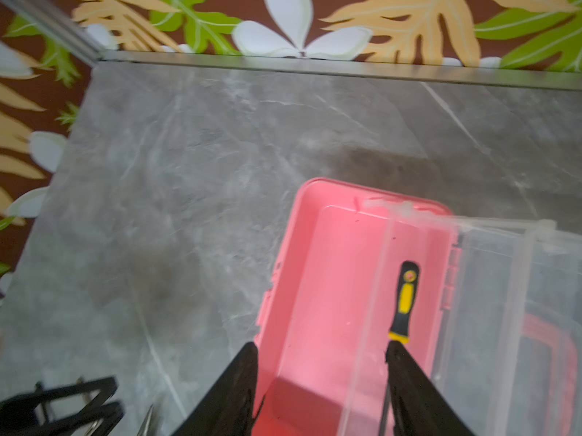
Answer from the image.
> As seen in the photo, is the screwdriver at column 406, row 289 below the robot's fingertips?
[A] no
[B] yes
[A] no
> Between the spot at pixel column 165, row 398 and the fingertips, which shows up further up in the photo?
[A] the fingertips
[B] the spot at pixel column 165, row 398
[A] the fingertips
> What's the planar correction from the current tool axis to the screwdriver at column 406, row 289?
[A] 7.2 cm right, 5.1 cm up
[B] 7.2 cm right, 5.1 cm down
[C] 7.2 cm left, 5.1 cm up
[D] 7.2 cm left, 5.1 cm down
[B] 7.2 cm right, 5.1 cm down
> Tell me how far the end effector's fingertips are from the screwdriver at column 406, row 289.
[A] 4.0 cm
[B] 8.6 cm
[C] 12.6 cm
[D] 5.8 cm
[C] 12.6 cm
